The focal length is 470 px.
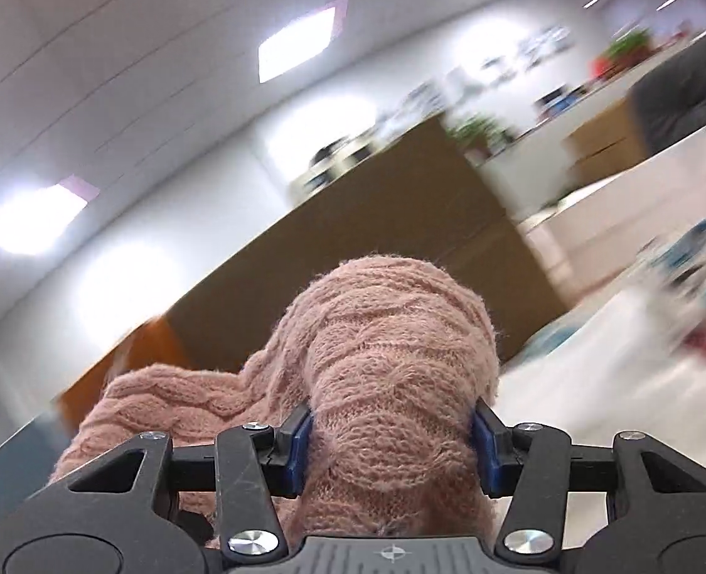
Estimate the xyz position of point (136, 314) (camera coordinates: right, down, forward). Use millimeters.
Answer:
(-1910, 231, 3801)

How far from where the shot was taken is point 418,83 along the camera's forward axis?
13.769 ft

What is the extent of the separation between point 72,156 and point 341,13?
224.0 centimetres

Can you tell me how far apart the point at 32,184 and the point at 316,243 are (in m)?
2.96

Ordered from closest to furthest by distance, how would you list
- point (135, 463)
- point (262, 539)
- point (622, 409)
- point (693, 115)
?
point (262, 539), point (135, 463), point (622, 409), point (693, 115)

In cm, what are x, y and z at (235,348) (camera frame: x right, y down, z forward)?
(-13.7, 7.0, 52.6)

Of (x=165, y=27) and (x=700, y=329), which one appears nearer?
(x=700, y=329)

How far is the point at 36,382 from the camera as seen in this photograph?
3.58 metres

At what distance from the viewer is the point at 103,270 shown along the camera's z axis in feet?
12.51

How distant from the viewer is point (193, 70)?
2.78 meters

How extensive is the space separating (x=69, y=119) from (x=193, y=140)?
1500 mm

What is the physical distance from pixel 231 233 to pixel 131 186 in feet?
3.29

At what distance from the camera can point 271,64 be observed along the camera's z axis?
11.085 ft

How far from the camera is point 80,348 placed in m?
3.69

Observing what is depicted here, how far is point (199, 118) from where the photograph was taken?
135.82 inches

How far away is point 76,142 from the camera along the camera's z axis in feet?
8.29

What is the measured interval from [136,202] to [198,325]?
3.94 meters

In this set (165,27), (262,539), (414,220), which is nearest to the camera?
(262,539)

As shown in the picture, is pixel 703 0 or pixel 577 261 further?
pixel 703 0

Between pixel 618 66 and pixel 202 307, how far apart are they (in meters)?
3.75

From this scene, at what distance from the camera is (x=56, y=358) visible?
3.64 metres

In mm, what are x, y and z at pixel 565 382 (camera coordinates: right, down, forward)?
(138, 63, 279)

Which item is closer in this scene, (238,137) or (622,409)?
(622,409)
